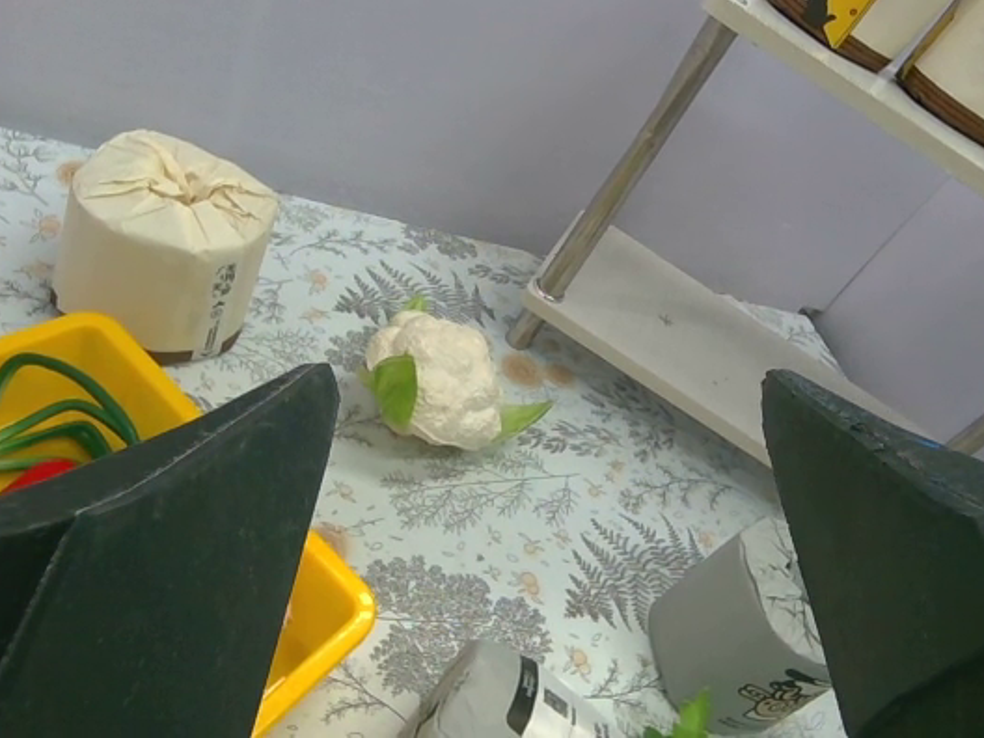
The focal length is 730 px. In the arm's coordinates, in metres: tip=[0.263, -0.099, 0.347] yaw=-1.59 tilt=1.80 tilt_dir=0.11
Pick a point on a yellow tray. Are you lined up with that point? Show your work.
Yellow tray: pixel (334, 612)
Going straight down, the gripper lands: below the picture
Offset right in the picture ≈ 0.019 m
Offset up in the picture ≈ 0.100 m
Picture right, in the arm's axes = (cos(yaw), sin(yaw)) = (cos(-1.59), sin(-1.59)) = (-0.019, -1.000)
Picture up, in the arm's axes = (-sin(yaw), cos(yaw)) = (1.000, -0.019)
Move = offset right · picture right + offset up · picture up = 0.019 · (-0.019, -1.000) + 0.100 · (1.000, -0.019) = (0.100, -0.021) m
Goal = tip + move = (0.263, -0.099) + (0.100, -0.021) = (0.363, -0.120) m
Length of the move = √(0.100² + (-0.021)²) = 0.102 m
Lined up (within 0.02 m)? 0.102 ≥ 0.02, so no
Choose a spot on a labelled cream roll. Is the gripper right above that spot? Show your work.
Labelled cream roll: pixel (168, 224)
Going straight down, the gripper lands: below the picture
Offset right in the picture ≈ -0.147 m
Offset up in the picture ≈ 0.259 m
Picture right, in the arm's axes = (cos(yaw), sin(yaw)) = (cos(-1.59), sin(-1.59)) = (-0.019, -1.000)
Picture up, in the arm's axes = (-sin(yaw), cos(yaw)) = (1.000, -0.019)
Move = offset right · picture right + offset up · picture up = -0.147 · (-0.019, -1.000) + 0.259 · (1.000, -0.019) = (0.262, 0.142) m
Goal = tip + move = (0.263, -0.099) + (0.262, 0.142) = (0.525, 0.043) m
Length of the move = √(0.262² + 0.142²) = 0.298 m
Lined up (within 0.02 m)? 0.298 ≥ 0.02, so no
